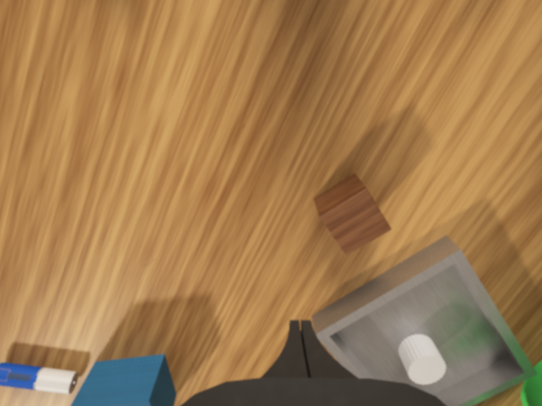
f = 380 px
Between the block at (351, 214) and the tray at (431, 318), the nearer to the camera turns out to be the block.
The distance from the camera to the battery at (34, 377) is 25.3 centimetres.
The picture puts the cap at (421, 359) at a depth of 23.8 centimetres.
Measured from the camera, the closer of pixel (269, 160) and pixel (359, 1) is pixel (359, 1).
In the comparison between pixel (290, 93) and pixel (245, 293), the closer to the camera is pixel (290, 93).
